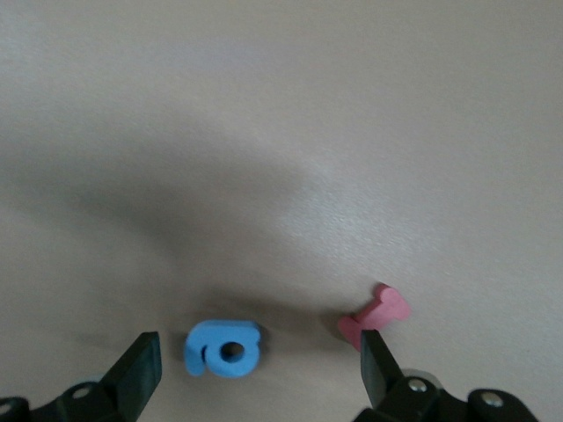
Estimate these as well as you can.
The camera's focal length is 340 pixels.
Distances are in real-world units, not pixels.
- What's the length of the vector from the point at column 210, row 102 to the point at column 114, row 219? Tell me briefly.
- 67mm or so.
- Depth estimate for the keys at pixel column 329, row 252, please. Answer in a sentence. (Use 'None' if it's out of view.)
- None
- Point to a blue letter, then give the depth in mm. (Use 'None' if it's out of view.)
- column 225, row 349, 158mm
